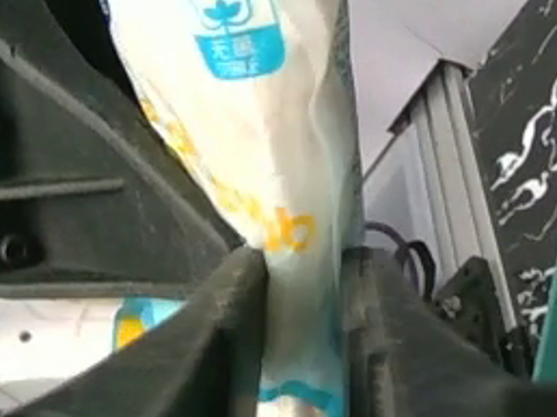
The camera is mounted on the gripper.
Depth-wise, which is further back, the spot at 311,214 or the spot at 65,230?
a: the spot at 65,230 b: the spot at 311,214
a: the spot at 65,230
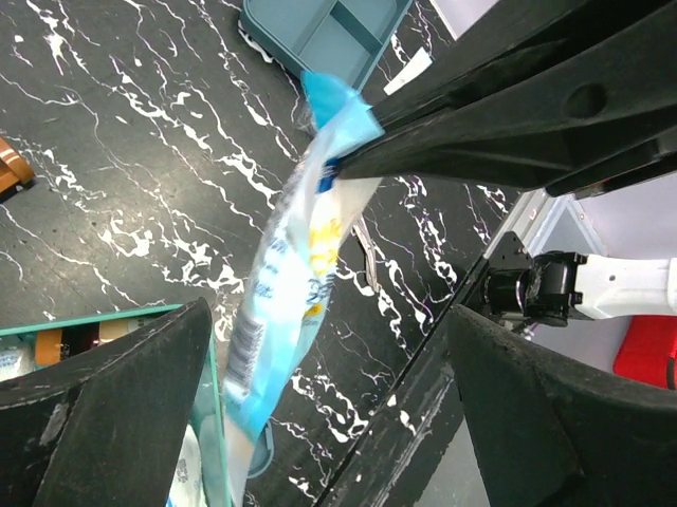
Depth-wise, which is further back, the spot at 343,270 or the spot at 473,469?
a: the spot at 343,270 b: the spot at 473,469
b: the spot at 473,469
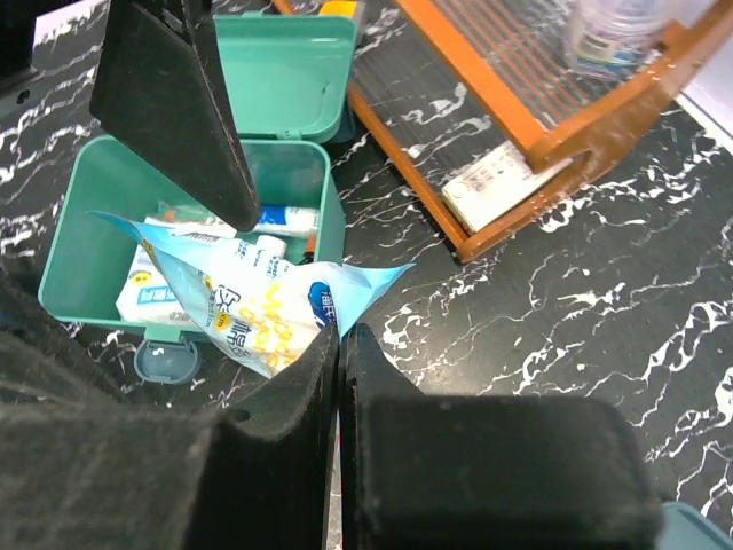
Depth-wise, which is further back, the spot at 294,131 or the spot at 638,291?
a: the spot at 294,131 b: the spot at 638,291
b: the spot at 638,291
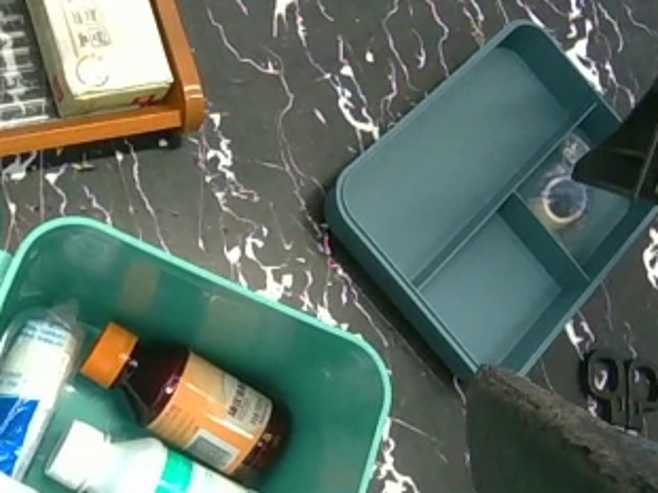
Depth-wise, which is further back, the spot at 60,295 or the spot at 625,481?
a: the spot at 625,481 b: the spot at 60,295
b: the spot at 60,295
